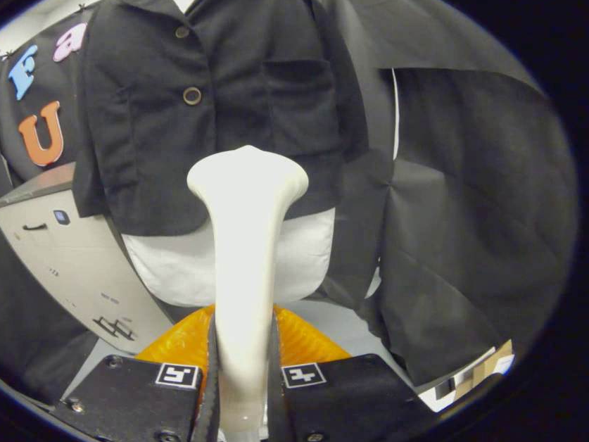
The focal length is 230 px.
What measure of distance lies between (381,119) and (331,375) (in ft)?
2.85

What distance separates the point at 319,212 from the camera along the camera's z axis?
0.34 meters

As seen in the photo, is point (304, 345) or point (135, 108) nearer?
point (304, 345)

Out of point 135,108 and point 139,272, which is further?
point 139,272

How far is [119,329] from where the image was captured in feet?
1.79

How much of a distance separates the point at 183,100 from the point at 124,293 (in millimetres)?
529

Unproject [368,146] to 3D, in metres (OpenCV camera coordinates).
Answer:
(0.157, -0.169, 0.420)

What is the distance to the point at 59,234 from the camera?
11.28 inches

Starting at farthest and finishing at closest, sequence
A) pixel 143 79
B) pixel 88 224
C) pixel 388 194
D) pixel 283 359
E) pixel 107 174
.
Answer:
pixel 388 194
pixel 88 224
pixel 107 174
pixel 143 79
pixel 283 359

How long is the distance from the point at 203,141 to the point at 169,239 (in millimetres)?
174

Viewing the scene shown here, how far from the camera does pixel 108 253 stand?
34.2cm

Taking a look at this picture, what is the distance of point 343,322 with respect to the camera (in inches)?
46.08

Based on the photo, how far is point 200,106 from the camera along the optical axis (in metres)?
0.22

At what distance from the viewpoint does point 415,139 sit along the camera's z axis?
67.7 centimetres

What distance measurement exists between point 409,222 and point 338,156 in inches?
25.42

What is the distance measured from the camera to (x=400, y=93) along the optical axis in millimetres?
628

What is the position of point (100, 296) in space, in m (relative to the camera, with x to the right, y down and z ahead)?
(-0.526, 0.259, 0.427)
